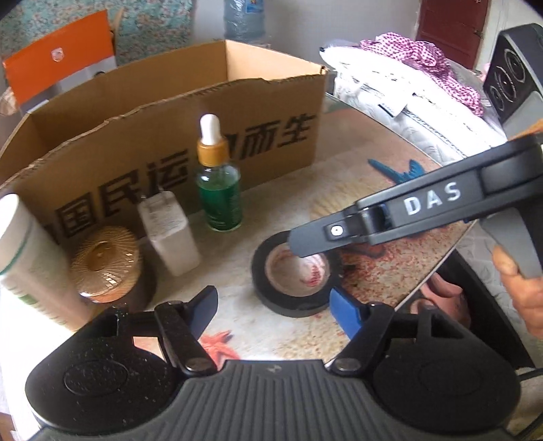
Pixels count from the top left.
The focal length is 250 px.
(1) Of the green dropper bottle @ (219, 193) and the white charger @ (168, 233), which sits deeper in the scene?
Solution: The green dropper bottle.
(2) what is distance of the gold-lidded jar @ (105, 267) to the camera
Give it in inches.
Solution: 5.6 in, roughly.
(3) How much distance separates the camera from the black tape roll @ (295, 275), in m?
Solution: Depth: 0.194 m.
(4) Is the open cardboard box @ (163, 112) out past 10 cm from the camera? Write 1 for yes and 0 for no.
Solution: 1
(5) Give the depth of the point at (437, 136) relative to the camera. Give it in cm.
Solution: About 41.6 cm.
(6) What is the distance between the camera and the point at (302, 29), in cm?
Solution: Depth: 150.1 cm.
